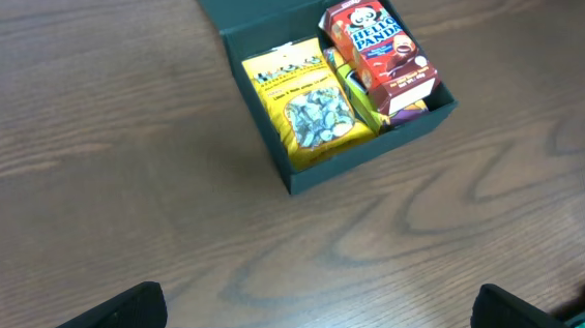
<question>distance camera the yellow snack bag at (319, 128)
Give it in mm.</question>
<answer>Roughly 390 millimetres.</answer>
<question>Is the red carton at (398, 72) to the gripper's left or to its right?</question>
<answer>Right.</answer>
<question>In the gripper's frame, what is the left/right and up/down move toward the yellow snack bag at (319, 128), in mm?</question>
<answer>3 millimetres right, 43 millimetres down.</answer>
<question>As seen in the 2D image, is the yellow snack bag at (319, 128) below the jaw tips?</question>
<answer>No.</answer>
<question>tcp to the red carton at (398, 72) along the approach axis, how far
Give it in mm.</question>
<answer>Roughly 292 millimetres.</answer>
